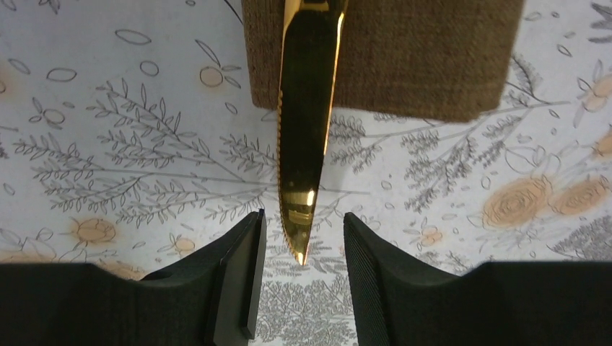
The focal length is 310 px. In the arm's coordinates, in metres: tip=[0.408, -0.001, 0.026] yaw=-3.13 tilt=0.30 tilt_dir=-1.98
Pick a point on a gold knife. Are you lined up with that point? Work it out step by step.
Gold knife: at (307, 144)
Where the gripper would land: (302, 215)
Error right in the image ≈ 0.000 m
Error up in the image ≈ 0.048 m
Image right, in the arm's axes = (cos(yaw), sin(yaw)) = (cos(-3.13), sin(-3.13)) = (-1.000, -0.012)
Image up, in the arm's axes = (-sin(yaw), cos(yaw)) = (0.012, -1.000)
Move = error right × image right + error up × image up = 0.000 × (-1.000, -0.012) + 0.048 × (0.012, -1.000) = (0.001, -0.048) m
New position = tip + move = (0.408, -0.001) + (0.001, -0.048) = (0.409, -0.049) m
Distance to move = √(0.001² + (-0.048)²) = 0.048 m
Lined up (within 0.02 m)? 0.048 ≥ 0.02, so no
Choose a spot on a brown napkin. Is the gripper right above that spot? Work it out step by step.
Brown napkin: at (426, 58)
Where the gripper would land: (302, 215)
Error right in the image ≈ 0.034 m
Error up in the image ≈ 0.078 m
Image right, in the arm's axes = (cos(yaw), sin(yaw)) = (cos(-3.13), sin(-3.13)) = (-1.000, -0.012)
Image up, in the arm's axes = (-sin(yaw), cos(yaw)) = (0.012, -1.000)
Move = error right × image right + error up × image up = 0.034 × (-1.000, -0.012) + 0.078 × (0.012, -1.000) = (-0.033, -0.078) m
New position = tip + move = (0.408, -0.001) + (-0.033, -0.078) = (0.375, -0.079) m
Distance to move = √((-0.033)² + (-0.078)²) = 0.085 m
Lined up (within 0.02 m)? 0.085 ≥ 0.02, so no
